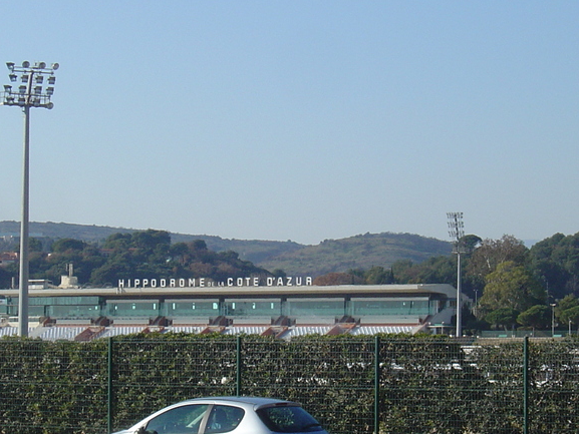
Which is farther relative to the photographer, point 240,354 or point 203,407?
point 240,354

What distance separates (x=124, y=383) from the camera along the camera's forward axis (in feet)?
72.1

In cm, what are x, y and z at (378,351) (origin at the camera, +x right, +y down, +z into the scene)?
(155, 233, 2013)

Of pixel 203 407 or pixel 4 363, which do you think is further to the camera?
pixel 4 363

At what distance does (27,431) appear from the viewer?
2297 centimetres

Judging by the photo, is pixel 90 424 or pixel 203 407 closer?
pixel 203 407

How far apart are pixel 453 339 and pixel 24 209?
28452mm

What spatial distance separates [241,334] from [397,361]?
10.7 ft

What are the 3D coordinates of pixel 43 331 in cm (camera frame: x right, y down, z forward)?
(-1494, 697, 7114)

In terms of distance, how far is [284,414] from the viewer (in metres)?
16.8

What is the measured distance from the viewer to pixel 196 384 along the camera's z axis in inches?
845

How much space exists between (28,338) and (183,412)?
760 centimetres

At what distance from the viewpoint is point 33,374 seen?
22969mm

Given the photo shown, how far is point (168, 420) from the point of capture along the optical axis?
1723cm

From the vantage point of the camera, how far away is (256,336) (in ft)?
71.7

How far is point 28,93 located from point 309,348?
30103mm

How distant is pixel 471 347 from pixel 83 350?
7.64 metres

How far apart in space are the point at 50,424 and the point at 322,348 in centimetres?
582

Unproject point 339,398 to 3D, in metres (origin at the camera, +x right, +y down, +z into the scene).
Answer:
(0.88, 3.18, 20.37)

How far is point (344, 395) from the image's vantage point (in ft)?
66.7

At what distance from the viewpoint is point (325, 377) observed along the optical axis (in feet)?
67.6
